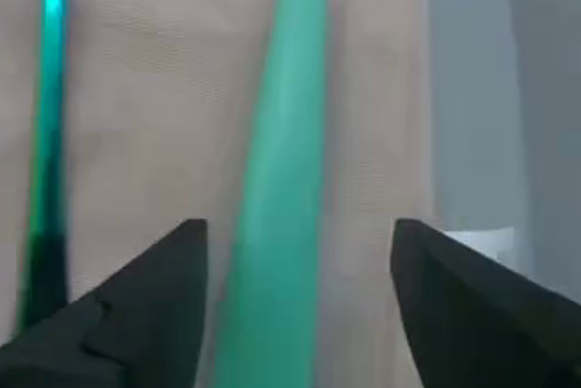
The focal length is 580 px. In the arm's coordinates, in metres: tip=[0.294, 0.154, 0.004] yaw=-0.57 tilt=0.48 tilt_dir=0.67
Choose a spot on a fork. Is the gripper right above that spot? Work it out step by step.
Fork: pixel (50, 84)
Spot straight below the gripper: (300, 239)
Gap right in the picture ≈ -0.050 m
Gap up in the picture ≈ 0.031 m
Picture right, in the arm's axes = (cos(yaw), sin(yaw)) = (cos(-0.57), sin(-0.57)) = (0.842, -0.540)
Picture up, in the arm's axes = (-sin(yaw), cos(yaw)) = (0.540, 0.842)
Move = gap right × picture right + gap up × picture up = -0.050 × (0.842, -0.540) + 0.031 × (0.540, 0.842) = (-0.025, 0.053) m
Goal = tip + move = (0.294, 0.154) + (-0.025, 0.053) = (0.269, 0.207) m
Distance to move = √((-0.025)² + 0.053²) = 0.059 m
Lined up (within 0.02 m)? 0.059 ≥ 0.02, so no
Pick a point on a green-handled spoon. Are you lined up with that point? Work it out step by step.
Green-handled spoon: pixel (279, 155)
Spot straight below the gripper: (300, 239)
Gap right in the picture ≈ -0.004 m
Gap up in the picture ≈ 0.015 m
Picture right, in the arm's axes = (cos(yaw), sin(yaw)) = (cos(-0.57), sin(-0.57)) = (0.842, -0.540)
Picture up, in the arm's axes = (-sin(yaw), cos(yaw)) = (0.540, 0.842)
Move = gap right × picture right + gap up × picture up = -0.004 × (0.842, -0.540) + 0.015 × (0.540, 0.842) = (0.005, 0.015) m
Goal = tip + move = (0.294, 0.154) + (0.005, 0.015) = (0.299, 0.169) m
Distance to move = √(0.005² + 0.015²) = 0.016 m
Lined up (within 0.02 m)? 0.016 < 0.02, so yes
